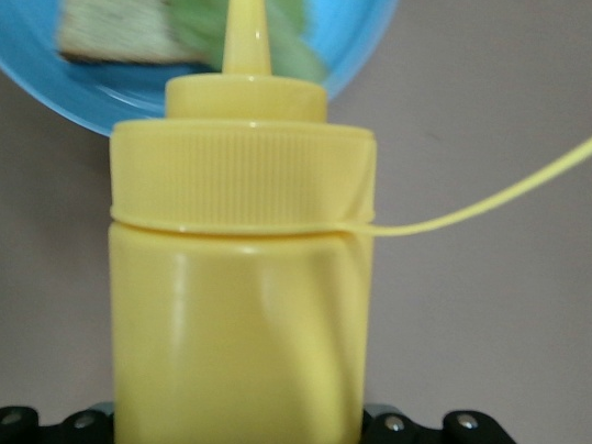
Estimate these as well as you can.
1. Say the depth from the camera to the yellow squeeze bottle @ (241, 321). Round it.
8 cm.
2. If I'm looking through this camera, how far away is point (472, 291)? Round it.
27 cm.
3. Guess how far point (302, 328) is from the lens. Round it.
8 cm.
